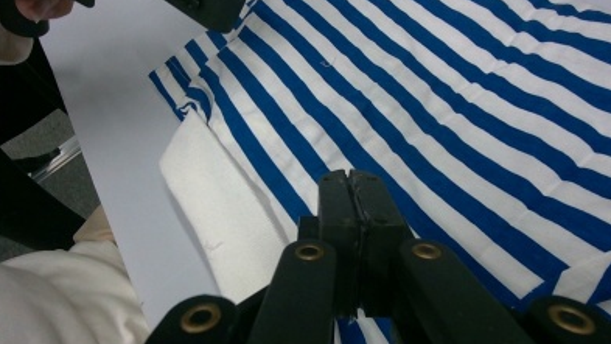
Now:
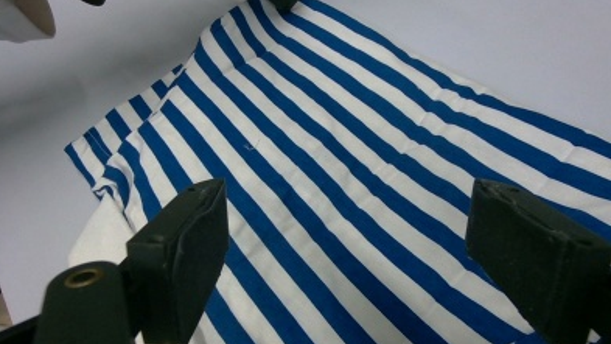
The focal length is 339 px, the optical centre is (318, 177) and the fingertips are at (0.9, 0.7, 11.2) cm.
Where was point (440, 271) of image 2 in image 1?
[533, 181]
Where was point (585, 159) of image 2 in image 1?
out of view
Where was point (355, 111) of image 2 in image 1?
[436, 31]
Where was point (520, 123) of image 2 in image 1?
out of view
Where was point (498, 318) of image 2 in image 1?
[603, 221]
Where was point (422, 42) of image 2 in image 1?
out of view
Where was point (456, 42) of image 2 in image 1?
out of view
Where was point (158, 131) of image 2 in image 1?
[237, 54]
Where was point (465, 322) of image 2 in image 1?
[562, 226]
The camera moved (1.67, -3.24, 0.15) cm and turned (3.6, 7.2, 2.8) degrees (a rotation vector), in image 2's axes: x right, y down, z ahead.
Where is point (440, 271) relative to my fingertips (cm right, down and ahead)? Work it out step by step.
In image 1: (533, 181)
Lens distortion: small
With the camera's turn undone = (533, 181) rotated by (-3.6, -7.2, -2.8) degrees = (478, 193)
Shift in y = 193 - 271 = -78 px
Pixels from centre = 193 - 177 = 16 px
Depth = (focal length · move down - pixels from centre · move ahead) / shift = (339 · (-3.24) - 16 · 0.15) / (-78) = (-1098.36 - 2.4) / (-78) = -1100.76 / (-78) = 14.1 cm
Right of the camera = (x - centre x) · depth / focal length = (440 - 318) · 14.1 / 339 = 5.1 cm
Down from the camera = (y - centre y) · depth / focal length = (271 - 177) · 14.1 / 339 = 3.9 cm
From the fingertips = (right, down, depth) - fingertips = (5.1, 3.9, 14.1) - (0.9, 0.7, 11.2) = (4.2, 3.2, 2.9) cm
Would closing now pinch that exact spot? no
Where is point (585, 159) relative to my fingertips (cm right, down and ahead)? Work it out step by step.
In image 1: out of view, so can't triangulate
Estimated depth ≈ 15.6 cm
Right of the camera = (x - centre x) · depth / focal length = (585 - 318) · 15.6 / 339 = 12.3 cm
Down from the camera = (y - centre y) · depth / focal length = (159 - 177) · 15.6 / 339 = -0.8 cm
From the fingertips = (right, down, depth) - fingertips = (12.3, -0.8, 15.6) - (0.9, 0.7, 11.2) = (11.4, -1.5, 4.4) cm
Would closing now pinch that exact spot? no
